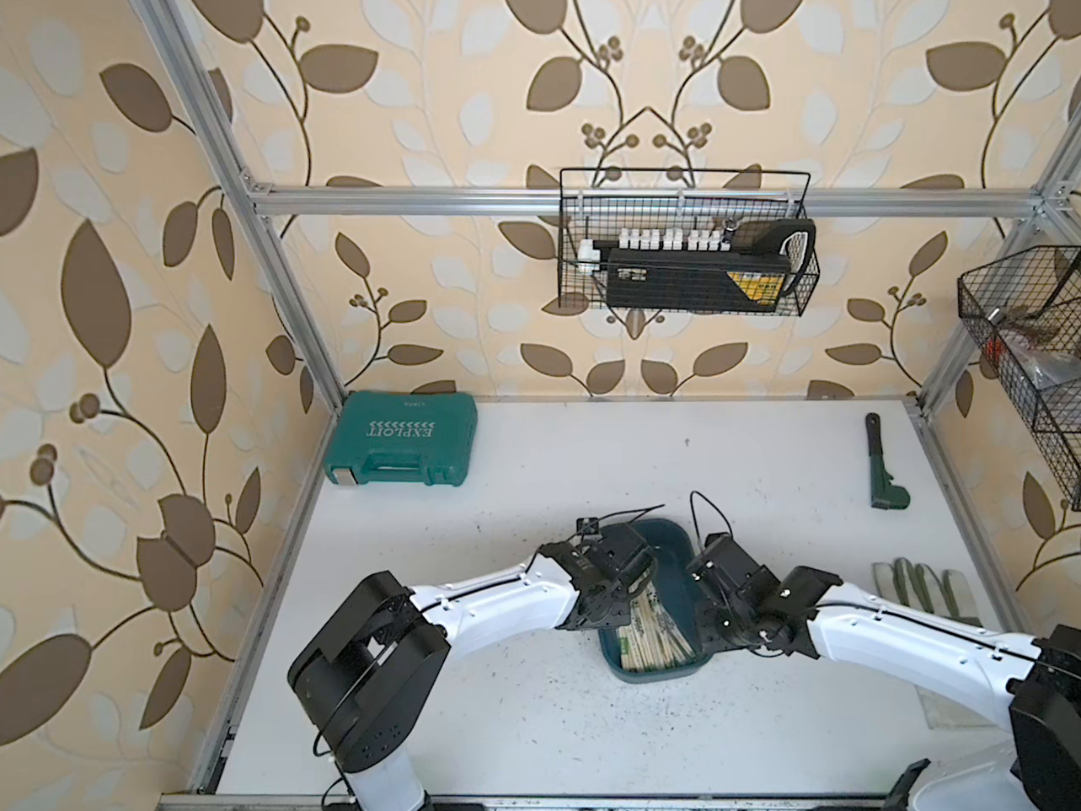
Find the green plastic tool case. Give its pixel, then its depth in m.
(422, 436), 1.104 m
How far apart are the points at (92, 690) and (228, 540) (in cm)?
28.6
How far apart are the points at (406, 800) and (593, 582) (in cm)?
28.9
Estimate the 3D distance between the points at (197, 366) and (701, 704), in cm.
83.4
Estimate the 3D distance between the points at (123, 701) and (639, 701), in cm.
62.9
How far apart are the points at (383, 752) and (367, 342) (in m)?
0.856
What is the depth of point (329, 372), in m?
1.195
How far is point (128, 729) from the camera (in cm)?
72.6
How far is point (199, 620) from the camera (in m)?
0.857
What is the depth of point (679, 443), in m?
1.166
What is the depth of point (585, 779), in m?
0.810
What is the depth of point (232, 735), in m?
0.852
